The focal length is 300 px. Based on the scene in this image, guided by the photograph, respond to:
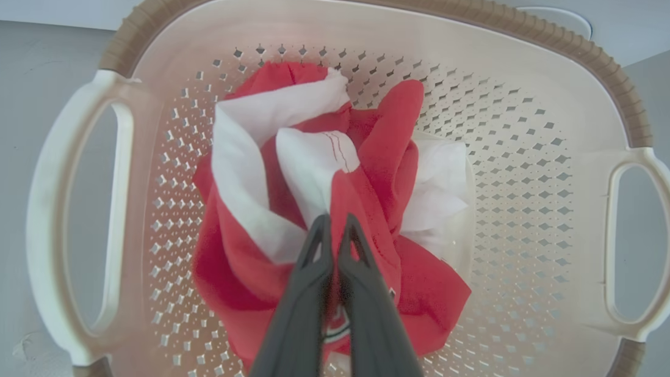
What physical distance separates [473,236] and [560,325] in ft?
0.268

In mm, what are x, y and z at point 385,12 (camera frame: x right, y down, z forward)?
(25, -85, 139)

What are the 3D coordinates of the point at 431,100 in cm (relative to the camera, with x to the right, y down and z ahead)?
(6.9, -6.3, 20.9)

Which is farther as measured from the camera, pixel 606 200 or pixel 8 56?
pixel 8 56

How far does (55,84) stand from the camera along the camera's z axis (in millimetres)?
228

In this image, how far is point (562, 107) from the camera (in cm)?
16.7

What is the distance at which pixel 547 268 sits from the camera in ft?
0.615

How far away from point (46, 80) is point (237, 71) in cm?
19.6

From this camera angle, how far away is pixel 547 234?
18.9 cm

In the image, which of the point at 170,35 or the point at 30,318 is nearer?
the point at 170,35

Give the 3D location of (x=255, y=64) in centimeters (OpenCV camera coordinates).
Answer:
(-4.3, -6.7, 15.8)

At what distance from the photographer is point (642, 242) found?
343 mm

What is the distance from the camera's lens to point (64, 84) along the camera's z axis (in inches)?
9.03

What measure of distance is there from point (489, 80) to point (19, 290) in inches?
14.83

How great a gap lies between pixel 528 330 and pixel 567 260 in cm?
5.0

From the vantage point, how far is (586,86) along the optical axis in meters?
0.151

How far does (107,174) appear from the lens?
0.769ft

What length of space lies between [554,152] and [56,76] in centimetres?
37.2

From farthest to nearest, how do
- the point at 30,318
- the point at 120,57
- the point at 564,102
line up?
the point at 30,318 > the point at 564,102 > the point at 120,57

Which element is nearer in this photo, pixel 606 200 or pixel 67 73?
pixel 606 200

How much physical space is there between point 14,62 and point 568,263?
0.428 meters

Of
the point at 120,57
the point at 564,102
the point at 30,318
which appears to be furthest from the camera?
the point at 30,318

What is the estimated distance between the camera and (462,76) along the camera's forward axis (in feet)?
0.596
